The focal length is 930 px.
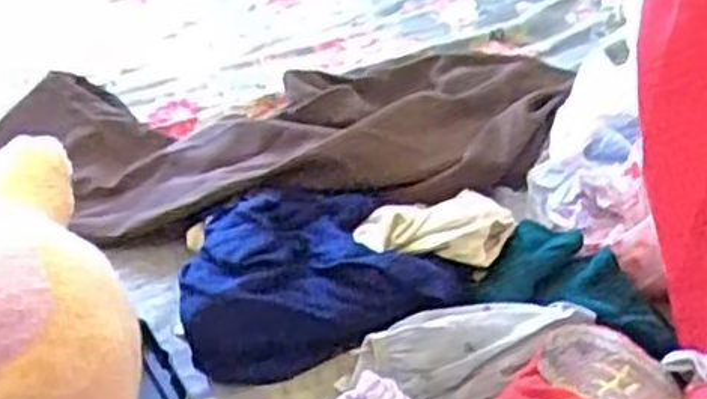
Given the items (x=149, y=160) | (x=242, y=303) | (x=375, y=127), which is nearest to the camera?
(x=242, y=303)

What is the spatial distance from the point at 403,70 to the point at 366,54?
132 millimetres

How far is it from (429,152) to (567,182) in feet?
0.382

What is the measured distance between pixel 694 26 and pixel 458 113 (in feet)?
1.040

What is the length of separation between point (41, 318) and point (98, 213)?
1.296 ft

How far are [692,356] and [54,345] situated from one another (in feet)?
1.228

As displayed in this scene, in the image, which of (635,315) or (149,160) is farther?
(149,160)

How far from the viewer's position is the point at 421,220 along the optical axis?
68.4 centimetres

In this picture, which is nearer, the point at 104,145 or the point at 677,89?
the point at 677,89

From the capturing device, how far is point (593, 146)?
0.746 metres

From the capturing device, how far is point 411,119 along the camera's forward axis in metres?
0.771

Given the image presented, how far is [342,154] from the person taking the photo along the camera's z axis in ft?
2.434

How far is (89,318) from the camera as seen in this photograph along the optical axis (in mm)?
465

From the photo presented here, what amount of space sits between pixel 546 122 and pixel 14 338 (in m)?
0.471

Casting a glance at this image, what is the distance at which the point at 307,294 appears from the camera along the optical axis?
0.642m

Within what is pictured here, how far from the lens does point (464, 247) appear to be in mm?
668

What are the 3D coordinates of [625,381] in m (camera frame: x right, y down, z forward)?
(0.167, 0.112, 0.573)

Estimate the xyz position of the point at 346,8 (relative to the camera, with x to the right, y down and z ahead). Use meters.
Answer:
(-0.009, -0.262, 1.275)

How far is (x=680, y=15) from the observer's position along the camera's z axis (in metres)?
0.485

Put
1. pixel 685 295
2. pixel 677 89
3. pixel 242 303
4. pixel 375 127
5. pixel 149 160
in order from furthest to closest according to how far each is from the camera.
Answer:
1. pixel 149 160
2. pixel 375 127
3. pixel 242 303
4. pixel 685 295
5. pixel 677 89

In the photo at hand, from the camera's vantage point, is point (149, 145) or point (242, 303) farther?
point (149, 145)

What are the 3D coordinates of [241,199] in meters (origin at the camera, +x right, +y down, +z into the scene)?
(-0.088, 0.000, 0.730)

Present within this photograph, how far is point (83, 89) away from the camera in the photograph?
944 millimetres
